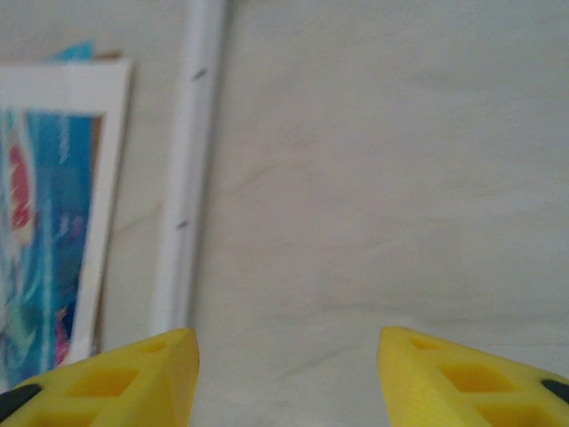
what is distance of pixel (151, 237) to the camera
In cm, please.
Maybe 31.2cm.

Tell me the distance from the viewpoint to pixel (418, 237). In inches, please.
It's roughly 8.9in from the lens.

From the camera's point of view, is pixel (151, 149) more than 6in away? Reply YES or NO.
YES

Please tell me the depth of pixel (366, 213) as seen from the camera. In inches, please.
Roughly 9.4in.

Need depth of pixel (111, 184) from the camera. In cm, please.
Close to 33.1cm.

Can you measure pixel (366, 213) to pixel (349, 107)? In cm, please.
Straight line: 7.7cm.

